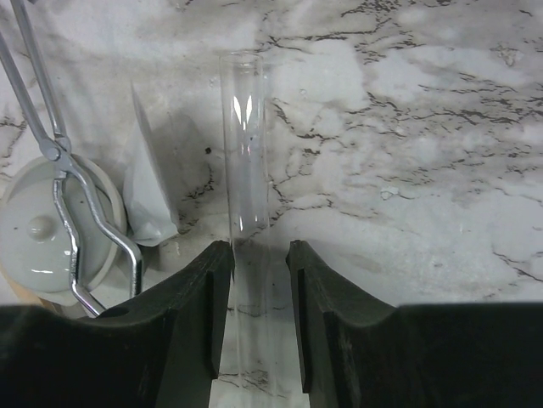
How far does the point at <85, 269> lie from the point of view of this shot, in millimeters?
Answer:
141 mm or so.
how far apart the point at <478, 65> and the point at <71, 31>
Answer in millimeters.
Answer:
Close to 180 mm.
Is it the case that the point at <368, 93> is closer to the camera than the point at <199, 357>?
Answer:
Nope
How distant is the point at <368, 93> from the point at <85, 269>, in millimeters?
Answer:
About 141 mm, straight-line.
camera distance: the point at <70, 101> less than the point at <478, 65>?
Answer:
Nope
Estimate the distance that separates the point at <70, 101> and the point at <199, 357>. Answer in millimeters.
Answer:
Approximately 139 mm.
What's the camera depth reading for the point at <237, 374>, in millimeters?
Answer:
Roughly 168 mm.
depth of the point at <71, 31>
Answer in millimeters.
Answer:
Around 155 mm.
